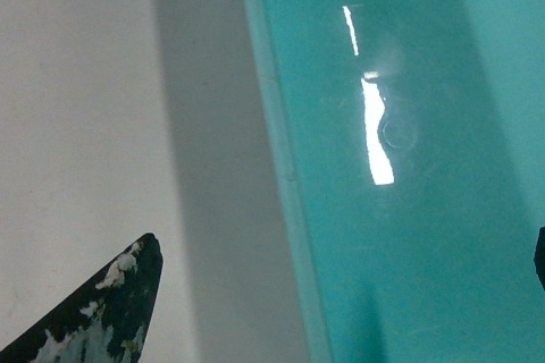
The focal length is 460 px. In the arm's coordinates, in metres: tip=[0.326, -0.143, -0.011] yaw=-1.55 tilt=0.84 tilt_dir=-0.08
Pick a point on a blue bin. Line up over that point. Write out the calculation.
Blue bin: at (451, 89)
Spot straight below the gripper: (311, 263)
Offset right in the picture ~ 0.065 m
Offset up in the picture ~ 0.075 m
Picture right, in the arm's axes = (cos(yaw), sin(yaw)) = (cos(-1.55), sin(-1.55)) = (0.021, -1.000)
Picture up, in the arm's axes = (-sin(yaw), cos(yaw)) = (1.000, 0.021)
Move = offset right * picture right + offset up * picture up = 0.065 * (0.021, -1.000) + 0.075 * (1.000, 0.021) = (0.076, -0.063) m
New position = tip + move = (0.326, -0.143) + (0.076, -0.063) = (0.402, -0.206) m
Distance to move = sqrt(0.076**2 + (-0.063)**2) = 0.099 m
Lined up before the move (within 0.02 m)? 0.099 >= 0.02, so no
